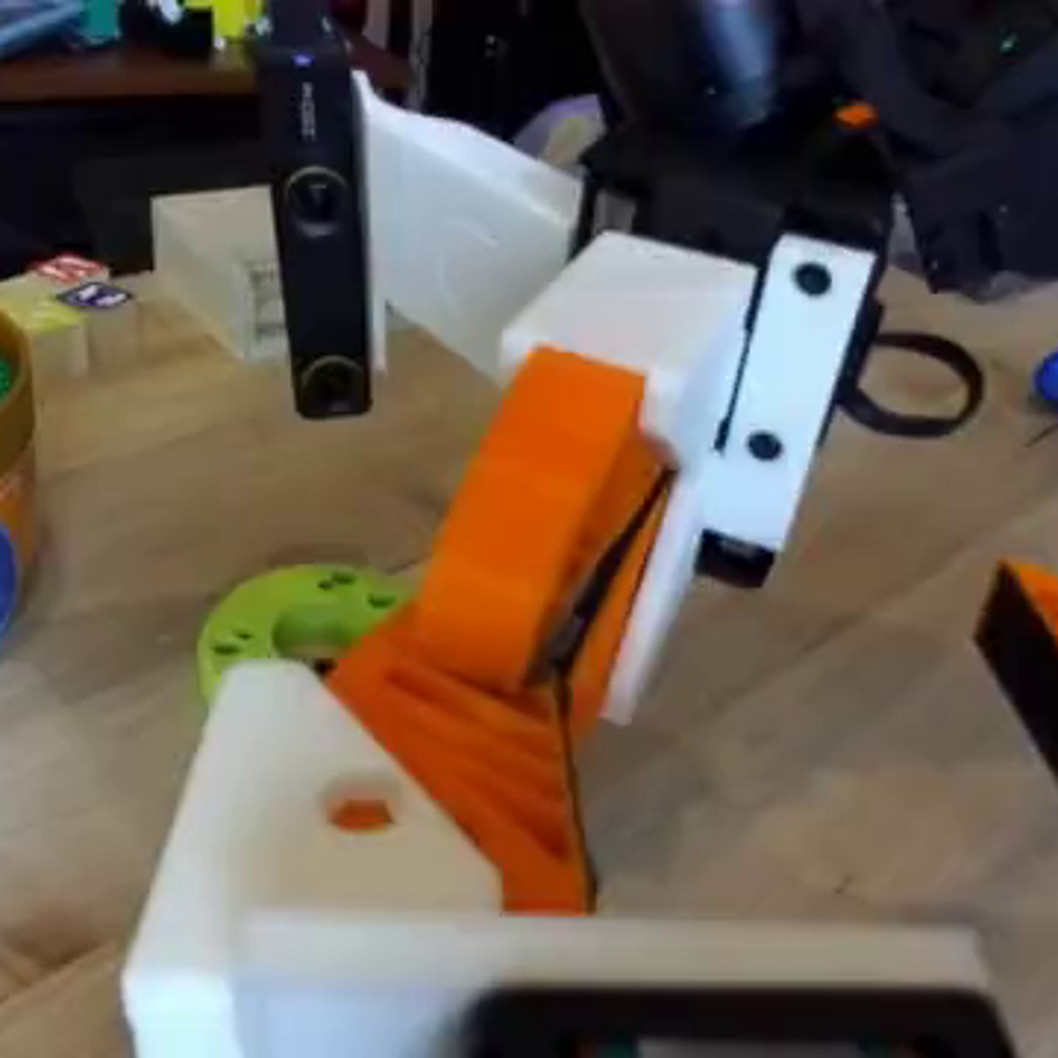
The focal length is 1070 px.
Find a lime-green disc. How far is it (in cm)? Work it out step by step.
Location: (298, 624)
Edges: (196, 649), (408, 578)
Span in pixels = sqrt((408 - 196)^2 + (649 - 578)^2) = 224 px
True span ≈ 8.8 cm
Depth = focal length * true span / span in pixels = 1070 * 8.8 / 224 = 42.0 cm
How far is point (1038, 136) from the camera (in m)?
0.205
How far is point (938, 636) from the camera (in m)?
0.476
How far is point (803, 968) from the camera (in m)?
0.083
